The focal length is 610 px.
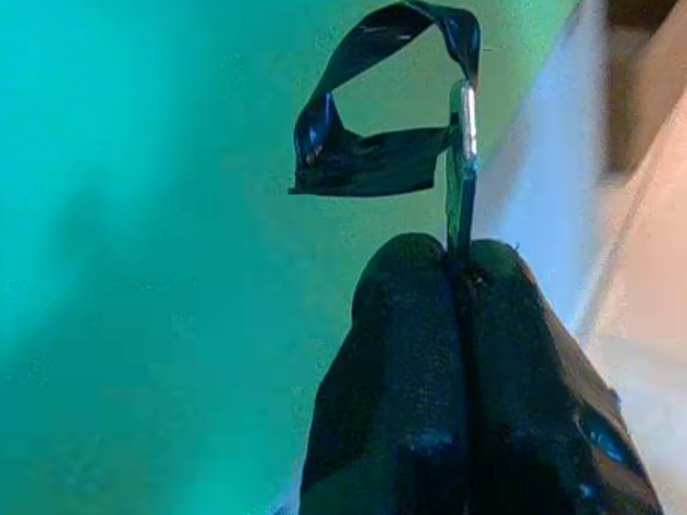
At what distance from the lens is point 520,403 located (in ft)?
0.203

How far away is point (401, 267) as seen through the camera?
82 mm

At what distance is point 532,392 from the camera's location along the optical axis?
0.062 metres

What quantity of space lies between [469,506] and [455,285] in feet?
0.088

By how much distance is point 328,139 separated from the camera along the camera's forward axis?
11.5 centimetres

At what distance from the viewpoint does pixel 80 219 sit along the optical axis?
17.6cm

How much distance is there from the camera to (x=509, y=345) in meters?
0.068

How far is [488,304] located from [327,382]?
2.1cm

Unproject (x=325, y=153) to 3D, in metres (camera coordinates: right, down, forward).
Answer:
(-0.003, -0.020, 0.115)

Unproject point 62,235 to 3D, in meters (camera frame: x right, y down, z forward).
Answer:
(-0.077, -0.006, 0.173)

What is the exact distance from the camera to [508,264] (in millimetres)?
83

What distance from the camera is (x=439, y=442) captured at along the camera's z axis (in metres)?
0.060

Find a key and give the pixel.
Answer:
[463,166]

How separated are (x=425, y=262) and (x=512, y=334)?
0.017m
